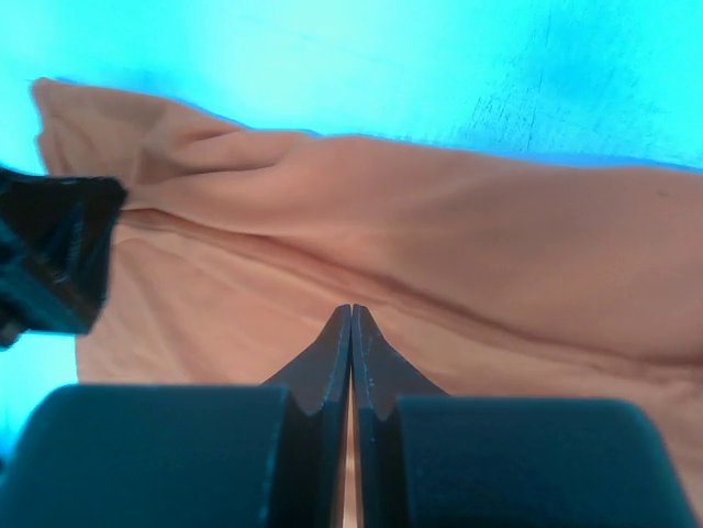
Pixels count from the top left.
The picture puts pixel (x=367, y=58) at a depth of 19.0 centimeters.
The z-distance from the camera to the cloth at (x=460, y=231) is 18.3 centimeters.
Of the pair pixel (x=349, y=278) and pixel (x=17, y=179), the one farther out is pixel (x=349, y=278).
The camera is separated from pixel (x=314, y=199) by 20.5 centimeters.
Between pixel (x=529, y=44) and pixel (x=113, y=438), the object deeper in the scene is pixel (x=529, y=44).
